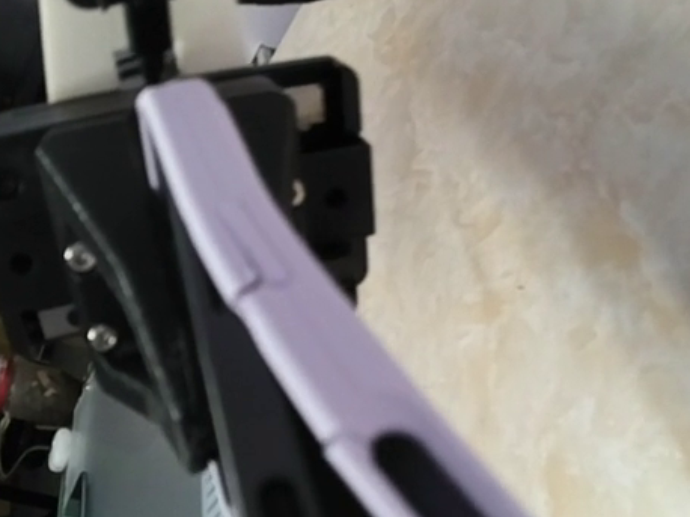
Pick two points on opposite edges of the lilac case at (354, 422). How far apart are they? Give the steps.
True size ≈ 1.0 cm
Edge pixels: (322, 448), (409, 380)
Apparent size = √((409 − 322)² + (448 − 380)²) = 110 px
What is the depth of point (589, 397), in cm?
22.2
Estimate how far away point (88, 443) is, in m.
0.836
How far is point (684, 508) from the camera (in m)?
0.180
